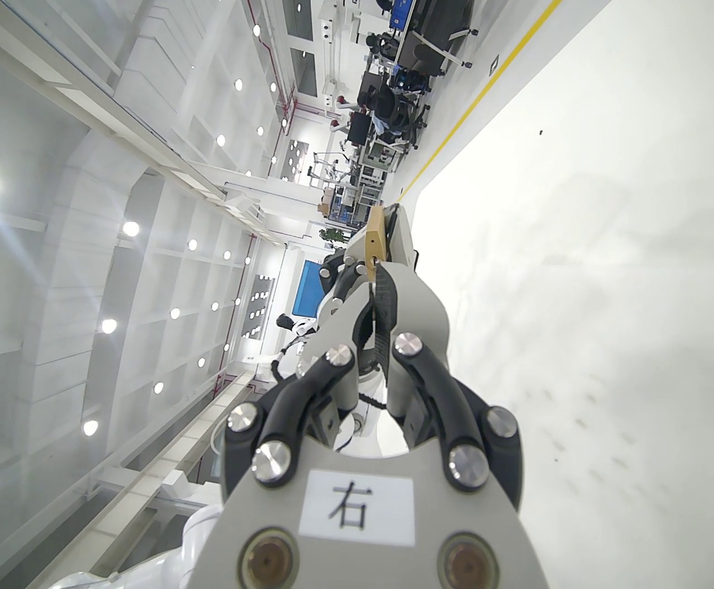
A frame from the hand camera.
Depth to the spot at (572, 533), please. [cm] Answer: The distance between the lens and the spot at (572, 533) is 18.6 cm.
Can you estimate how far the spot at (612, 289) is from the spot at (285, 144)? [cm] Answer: Taking depth into account, the spot at (285, 144) and the spot at (612, 289) are 818.4 cm apart.
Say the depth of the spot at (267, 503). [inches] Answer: The spot at (267, 503) appears at a camera distance of 2.5 in.
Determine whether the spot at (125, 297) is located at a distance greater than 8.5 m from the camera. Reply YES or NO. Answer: NO
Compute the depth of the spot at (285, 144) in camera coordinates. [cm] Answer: The estimated depth of the spot at (285, 144) from the camera is 716.6 cm.
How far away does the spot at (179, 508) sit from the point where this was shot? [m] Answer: The depth of the spot at (179, 508) is 3.812 m.
